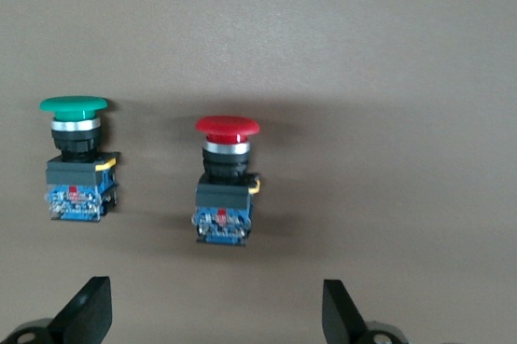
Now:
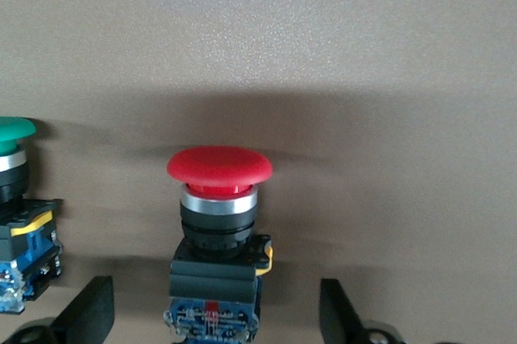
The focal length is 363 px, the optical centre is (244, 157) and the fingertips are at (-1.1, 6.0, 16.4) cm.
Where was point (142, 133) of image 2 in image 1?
[175, 108]
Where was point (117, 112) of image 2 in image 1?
[159, 94]
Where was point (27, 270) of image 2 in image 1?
[102, 194]
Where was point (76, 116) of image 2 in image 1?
[131, 96]
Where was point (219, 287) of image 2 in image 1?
[226, 199]
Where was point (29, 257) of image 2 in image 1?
[102, 187]
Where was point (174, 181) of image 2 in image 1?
[198, 135]
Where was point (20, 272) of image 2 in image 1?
[99, 194]
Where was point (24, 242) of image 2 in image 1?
[101, 176]
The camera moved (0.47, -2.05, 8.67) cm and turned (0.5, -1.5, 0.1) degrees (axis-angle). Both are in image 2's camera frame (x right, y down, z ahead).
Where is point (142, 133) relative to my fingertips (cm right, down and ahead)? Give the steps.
Match in image 1: (175, 108)
Lens distortion: small
With the camera's turn undone = (175, 108) rotated by (-0.5, 1.5, -0.1) degrees = (185, 112)
Shift in x = 185 - 142 = 43 px
Pixels from centre = 185 - 244 = -59 px
Depth = (focal length · move right - pixels from centre · move ahead) / shift = (363 · 0.47 - (-59) · 8.67) / 43 = (170.61 - (-511.53)) / 43 = 682.14 / 43 = 15.9 cm
Right of the camera = (x - centre x) · depth / focal length = (142 - 244) · 15.9 / 363 = -4.5 cm
Down from the camera = (y - centre y) · depth / focal length = (133 - 157) · 15.9 / 363 = -1.1 cm
Offset = (right, down, depth) - fingertips = (-4.5, -1.1, 15.9) - (-1.1, 6.0, 16.4) = (-3.4, -7.1, -0.5) cm
Would closing now pinch that exact spot? no
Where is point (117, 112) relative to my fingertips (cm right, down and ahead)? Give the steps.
Match in image 1: (159, 94)
Lens distortion: small
With the camera's turn undone = (159, 94) rotated by (-0.5, 1.5, -0.1) degrees = (169, 98)
Shift in x = 169 - 117 = 52 px
Pixels from centre = 169 - 244 = -75 px
Depth = (focal length · move right - pixels from centre · move ahead) / shift = (363 · 0.47 - (-75) · 8.67) / 52 = (170.61 - (-650.25)) / 52 = 820.86 / 52 = 15.8 cm
Right of the camera = (x - centre x) · depth / focal length = (117 - 244) · 15.8 / 363 = -5.5 cm
Down from the camera = (y - centre y) · depth / focal length = (112 - 157) · 15.8 / 363 = -2.0 cm
Offset = (right, down, depth) - fingertips = (-5.5, -2.0, 15.8) - (-1.1, 6.0, 16.4) = (-4.4, -8.0, -0.6) cm
Would closing now pinch that exact spot? no
